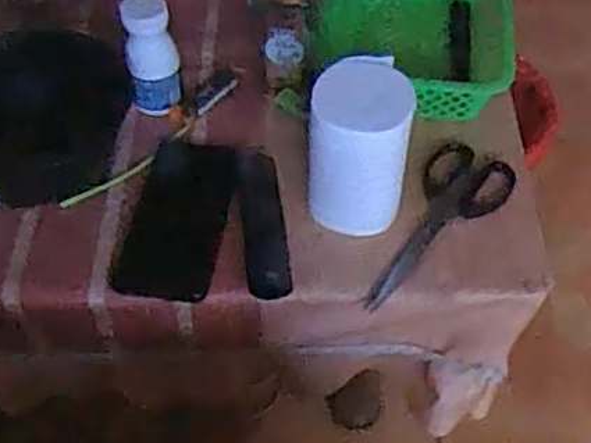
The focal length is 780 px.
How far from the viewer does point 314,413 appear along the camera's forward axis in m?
0.962

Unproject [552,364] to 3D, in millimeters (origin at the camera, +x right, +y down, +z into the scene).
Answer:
(335, 187, 1000)

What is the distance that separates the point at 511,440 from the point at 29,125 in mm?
716

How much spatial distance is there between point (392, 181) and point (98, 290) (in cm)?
25.2

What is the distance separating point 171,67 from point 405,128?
254mm

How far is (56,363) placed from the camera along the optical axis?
0.711m

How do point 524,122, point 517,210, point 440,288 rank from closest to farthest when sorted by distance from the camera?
point 440,288 → point 517,210 → point 524,122

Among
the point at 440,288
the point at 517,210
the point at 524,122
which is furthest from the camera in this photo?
the point at 524,122

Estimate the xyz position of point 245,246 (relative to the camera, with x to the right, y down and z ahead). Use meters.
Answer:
(-0.041, 0.021, 0.654)

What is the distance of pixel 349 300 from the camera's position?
2.099 feet

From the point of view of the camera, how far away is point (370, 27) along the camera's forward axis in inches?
35.52

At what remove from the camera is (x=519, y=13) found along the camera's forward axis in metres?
1.598

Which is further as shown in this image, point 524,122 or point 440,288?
point 524,122

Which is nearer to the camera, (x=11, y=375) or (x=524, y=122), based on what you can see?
(x=11, y=375)

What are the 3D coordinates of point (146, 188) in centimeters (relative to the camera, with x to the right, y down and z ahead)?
(-12.9, -2.9, 69.7)

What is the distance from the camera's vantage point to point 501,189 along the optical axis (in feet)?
2.280

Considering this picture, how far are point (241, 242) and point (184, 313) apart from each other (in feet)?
0.243

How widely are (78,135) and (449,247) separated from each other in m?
0.341

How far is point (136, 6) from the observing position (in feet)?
2.217

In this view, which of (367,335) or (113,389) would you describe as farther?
(113,389)

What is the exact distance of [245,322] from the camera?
65.6 cm

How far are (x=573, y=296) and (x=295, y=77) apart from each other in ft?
2.076

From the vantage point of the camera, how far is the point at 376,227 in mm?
663
